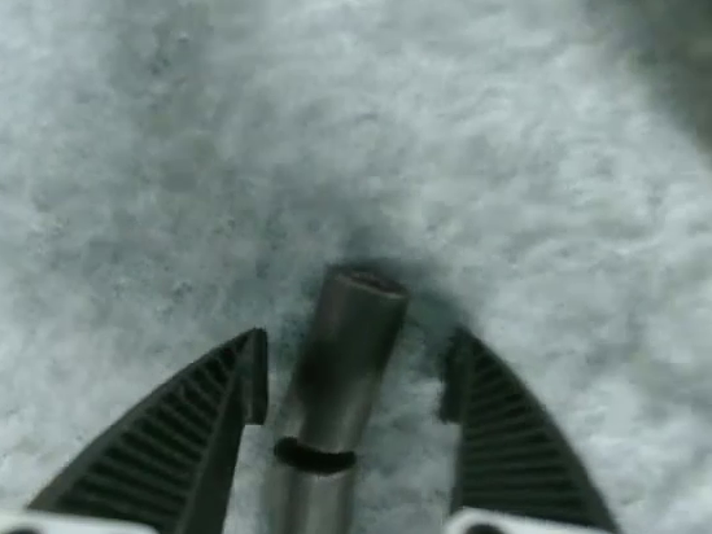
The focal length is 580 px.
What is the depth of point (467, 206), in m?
0.109
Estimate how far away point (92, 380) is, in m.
0.137
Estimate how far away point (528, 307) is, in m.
0.108
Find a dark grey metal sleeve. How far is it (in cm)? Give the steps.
Position in the image: (362, 306)
Edge pixels: (284, 401), (366, 422)
Span in the image = √((366 − 284)² + (422 − 401)²) = 85 px
Actual span ≈ 1.6 cm
Distance = focal length × actual span ÷ span in the image = 580 × 1.6 ÷ 85 = 10.9 cm
